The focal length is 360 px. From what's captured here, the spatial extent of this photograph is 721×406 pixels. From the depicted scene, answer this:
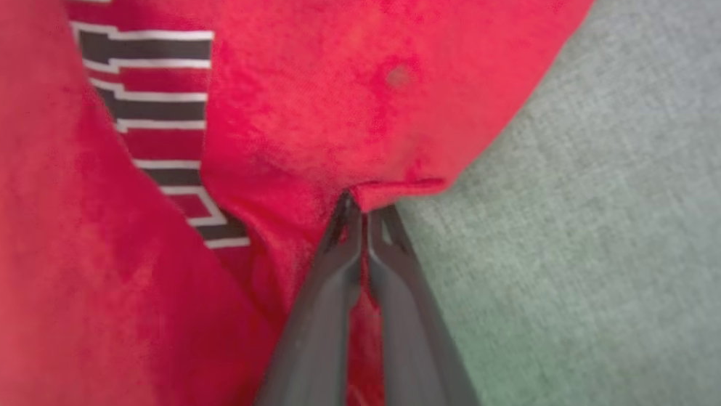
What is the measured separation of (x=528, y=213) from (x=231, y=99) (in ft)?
0.258

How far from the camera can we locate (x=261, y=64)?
8.4cm

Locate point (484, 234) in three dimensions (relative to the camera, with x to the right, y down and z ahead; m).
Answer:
(0.031, 0.008, 0.089)

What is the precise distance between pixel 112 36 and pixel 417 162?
0.084 metres

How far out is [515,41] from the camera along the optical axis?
8.5cm

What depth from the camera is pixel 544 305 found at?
88mm

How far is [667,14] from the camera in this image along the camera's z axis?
0.083m

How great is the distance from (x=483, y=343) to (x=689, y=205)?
0.207ft

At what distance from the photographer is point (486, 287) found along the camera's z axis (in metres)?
0.089

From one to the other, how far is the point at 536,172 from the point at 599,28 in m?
0.039

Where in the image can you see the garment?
(115,210)

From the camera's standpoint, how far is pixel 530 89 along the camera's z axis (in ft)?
0.283

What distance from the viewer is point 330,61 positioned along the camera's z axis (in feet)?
0.278

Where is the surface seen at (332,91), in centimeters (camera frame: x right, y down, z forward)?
(-0.7, -2.7, 8.5)

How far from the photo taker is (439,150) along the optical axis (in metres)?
0.088
